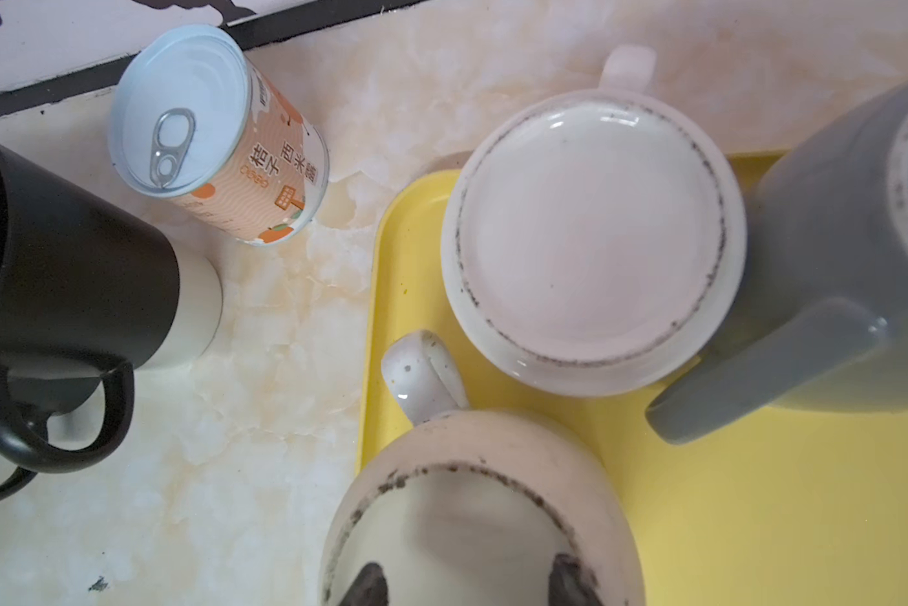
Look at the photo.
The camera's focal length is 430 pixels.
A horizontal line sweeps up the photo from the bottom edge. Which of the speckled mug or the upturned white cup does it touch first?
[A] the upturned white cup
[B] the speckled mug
B
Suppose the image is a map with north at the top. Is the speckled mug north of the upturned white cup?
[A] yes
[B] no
B
